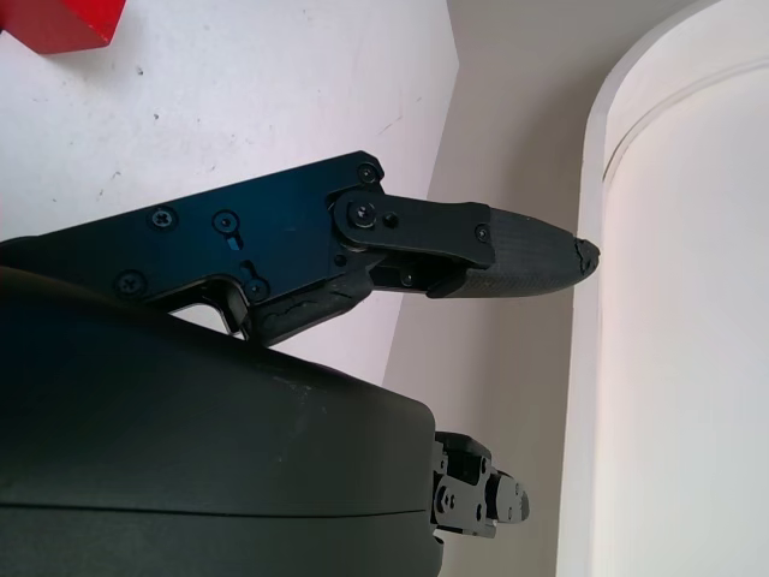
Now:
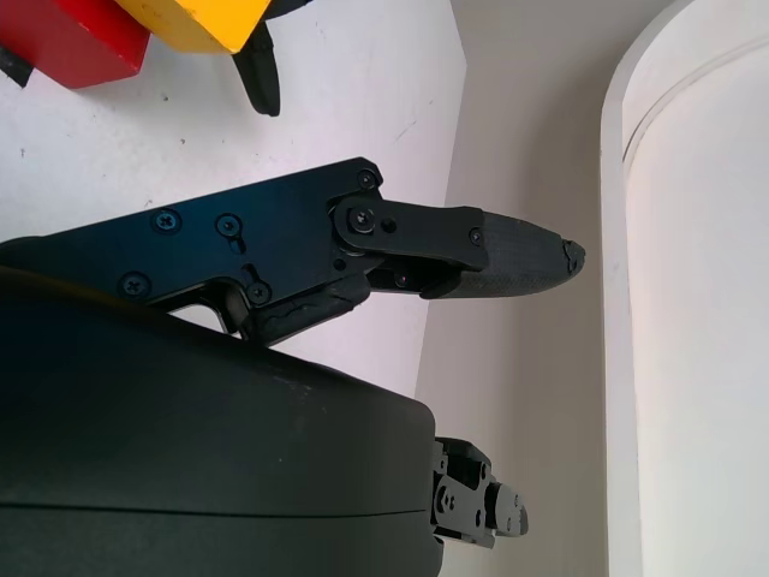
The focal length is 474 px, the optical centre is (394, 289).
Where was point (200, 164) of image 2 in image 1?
[173, 140]
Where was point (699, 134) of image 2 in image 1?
[679, 152]
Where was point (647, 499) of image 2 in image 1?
[599, 502]
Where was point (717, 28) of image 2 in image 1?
[704, 50]
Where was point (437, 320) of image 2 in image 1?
[411, 315]
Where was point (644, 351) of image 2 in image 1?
[609, 359]
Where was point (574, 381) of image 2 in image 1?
[539, 384]
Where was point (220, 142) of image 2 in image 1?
[195, 120]
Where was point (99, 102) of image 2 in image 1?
[69, 70]
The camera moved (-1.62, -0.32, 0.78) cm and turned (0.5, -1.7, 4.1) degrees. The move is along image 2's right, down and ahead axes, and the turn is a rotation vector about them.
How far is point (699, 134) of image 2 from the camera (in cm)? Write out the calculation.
In image 1: (679, 152)
Lens distortion: small
Without the rotation = (679, 152) rotated by (-0.5, 1.7, -4.1) degrees = (687, 133)
Disparity in x = 687 - 699 = -12 px
Pixels from centre = 687 - 394 = 293 px
Depth = (focal length * move right - pixels from centre * move ahead) / disparity = (474 * (-1.62) - 293 * 0.78) / (-12) = (-767.88 - 228.54) / (-12) = -996.42 / (-12) = 83.0 cm
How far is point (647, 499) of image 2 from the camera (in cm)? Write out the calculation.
In image 1: (599, 502)
Lens distortion: small
Without the rotation = (599, 502) rotated by (-0.5, 1.7, -4.1) degrees = (632, 494)
Disparity in x = 632 - 647 = -15 px
Pixels from centre = 632 - 394 = 238 px
Depth = (focal length * move right - pixels from centre * move ahead) / disparity = (474 * (-1.62) - 238 * 0.78) / (-15) = (-767.88 - 185.64) / (-15) = -953.52 / (-15) = 63.6 cm
